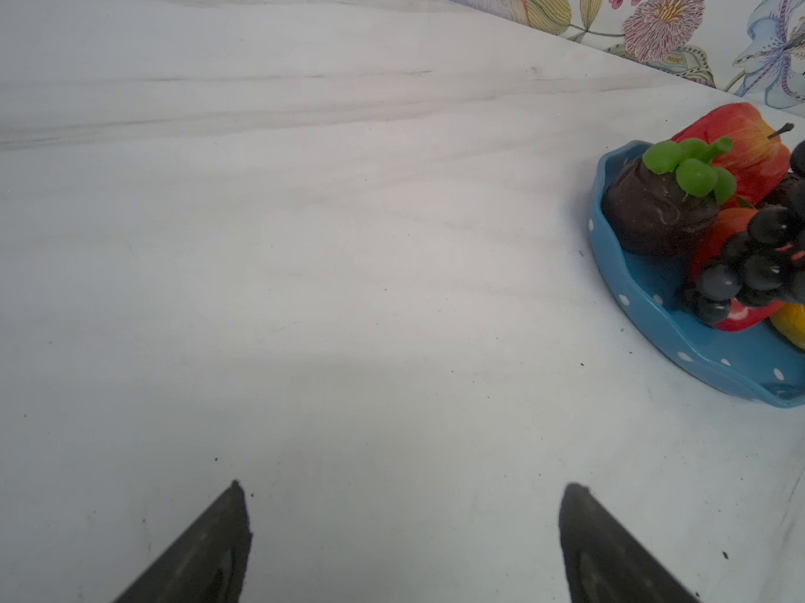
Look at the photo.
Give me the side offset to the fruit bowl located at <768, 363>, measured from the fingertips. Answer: Around 22.6 centimeters right.
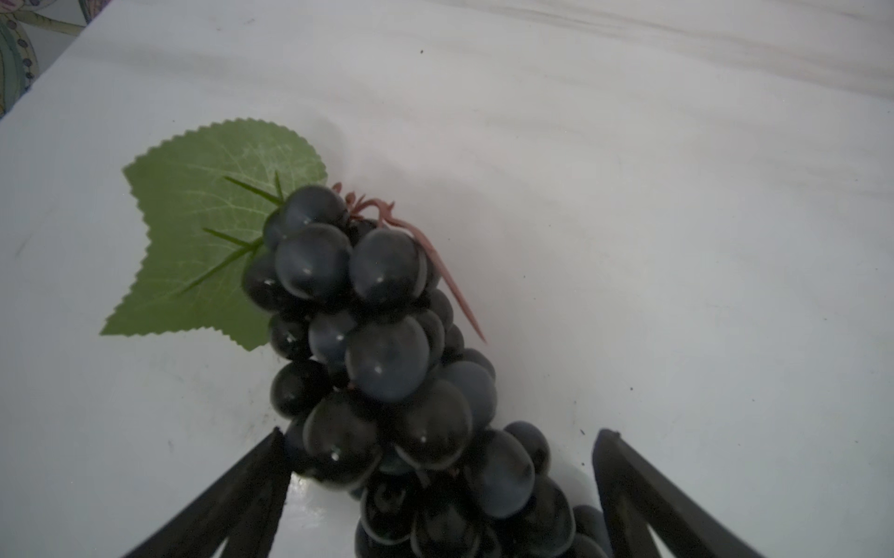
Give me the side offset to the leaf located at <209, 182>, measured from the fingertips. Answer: Around 7.3 centimeters left.
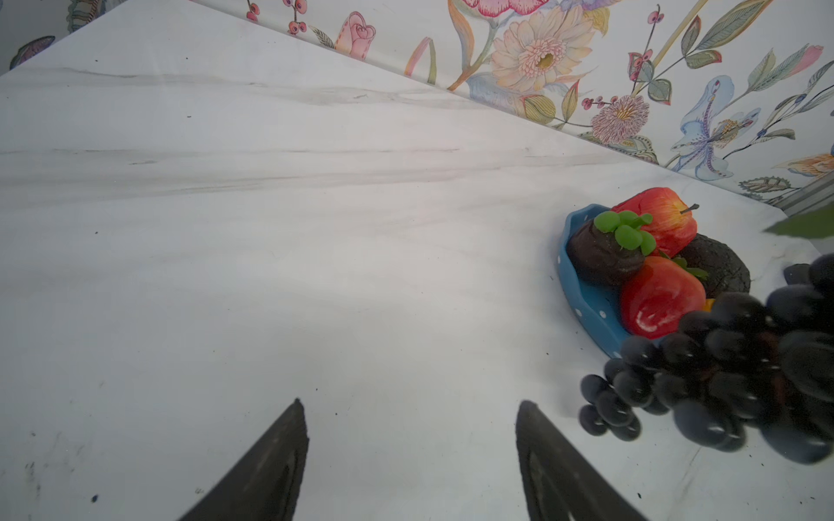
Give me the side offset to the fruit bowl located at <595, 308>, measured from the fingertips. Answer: Around 16.7 centimeters right.
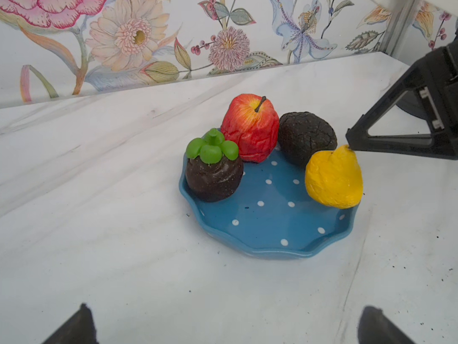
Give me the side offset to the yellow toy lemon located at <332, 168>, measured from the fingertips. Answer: Around 9.8 centimeters right.
